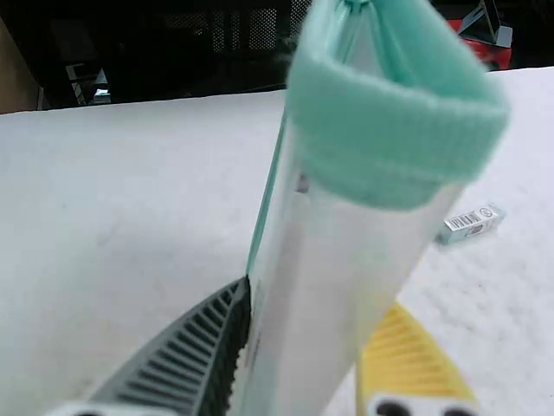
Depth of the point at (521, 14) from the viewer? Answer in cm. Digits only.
148.5
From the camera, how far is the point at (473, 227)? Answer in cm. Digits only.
32.4
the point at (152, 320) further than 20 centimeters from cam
Yes.
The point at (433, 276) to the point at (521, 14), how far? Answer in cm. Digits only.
164.3
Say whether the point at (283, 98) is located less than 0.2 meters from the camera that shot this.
No.
